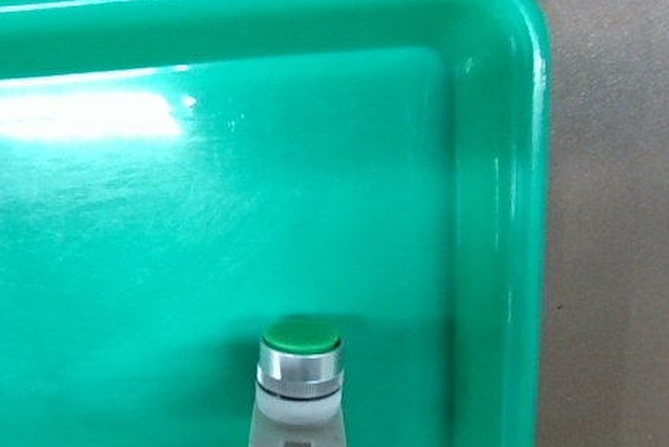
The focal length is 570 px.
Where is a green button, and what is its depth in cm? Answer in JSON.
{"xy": [296, 335], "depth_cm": 18.2}
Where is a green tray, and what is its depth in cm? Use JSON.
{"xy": [100, 177], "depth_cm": 18.6}
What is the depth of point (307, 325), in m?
0.19
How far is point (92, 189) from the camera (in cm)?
18.7
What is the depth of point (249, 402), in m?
0.21
